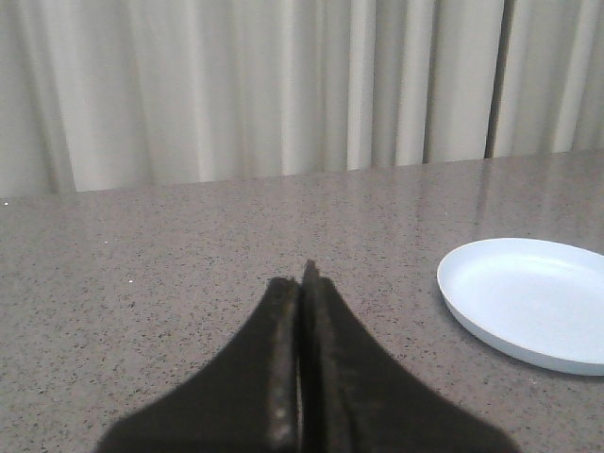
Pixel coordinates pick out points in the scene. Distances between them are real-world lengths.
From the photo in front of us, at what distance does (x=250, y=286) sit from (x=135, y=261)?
0.139m

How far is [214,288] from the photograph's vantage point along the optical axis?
0.446 meters

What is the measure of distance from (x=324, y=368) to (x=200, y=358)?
30.2 cm

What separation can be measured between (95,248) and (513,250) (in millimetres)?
454

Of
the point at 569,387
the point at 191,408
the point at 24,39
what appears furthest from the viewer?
the point at 24,39

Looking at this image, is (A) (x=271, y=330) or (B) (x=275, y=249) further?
(B) (x=275, y=249)

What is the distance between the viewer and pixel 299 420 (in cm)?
22.7

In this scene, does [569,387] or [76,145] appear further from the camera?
[76,145]

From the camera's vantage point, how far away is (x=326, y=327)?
3.60 inches

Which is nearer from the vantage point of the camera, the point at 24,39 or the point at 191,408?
the point at 191,408

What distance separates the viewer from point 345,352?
0.082 m

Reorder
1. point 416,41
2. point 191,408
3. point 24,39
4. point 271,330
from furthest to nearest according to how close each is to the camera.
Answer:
1. point 416,41
2. point 24,39
3. point 271,330
4. point 191,408

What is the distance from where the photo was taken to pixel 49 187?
707 millimetres

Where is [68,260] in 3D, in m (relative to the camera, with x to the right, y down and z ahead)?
(-0.252, 0.060, 0.502)

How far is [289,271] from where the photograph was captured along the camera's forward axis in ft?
1.549

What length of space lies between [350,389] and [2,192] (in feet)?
2.454

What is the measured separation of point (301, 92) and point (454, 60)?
10.20 inches

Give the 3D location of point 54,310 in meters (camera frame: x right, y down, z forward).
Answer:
(-0.223, 0.094, 0.418)

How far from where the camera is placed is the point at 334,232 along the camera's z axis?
0.552 meters

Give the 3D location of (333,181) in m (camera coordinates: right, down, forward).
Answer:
(0.048, -0.037, 0.720)

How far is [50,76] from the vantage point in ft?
2.119

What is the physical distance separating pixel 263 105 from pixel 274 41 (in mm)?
95

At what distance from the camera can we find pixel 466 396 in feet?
1.037
